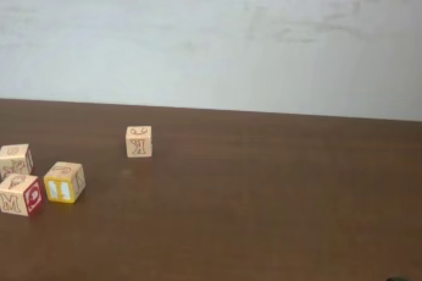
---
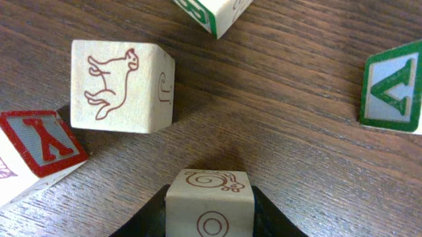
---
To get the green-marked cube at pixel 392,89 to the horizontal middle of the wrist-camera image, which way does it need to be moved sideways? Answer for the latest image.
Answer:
left
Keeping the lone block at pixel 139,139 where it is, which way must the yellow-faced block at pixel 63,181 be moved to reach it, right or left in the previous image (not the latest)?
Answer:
right
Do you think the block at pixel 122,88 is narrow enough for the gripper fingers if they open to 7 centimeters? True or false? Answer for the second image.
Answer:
true
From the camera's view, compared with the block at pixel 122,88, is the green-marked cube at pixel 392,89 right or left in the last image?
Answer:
right
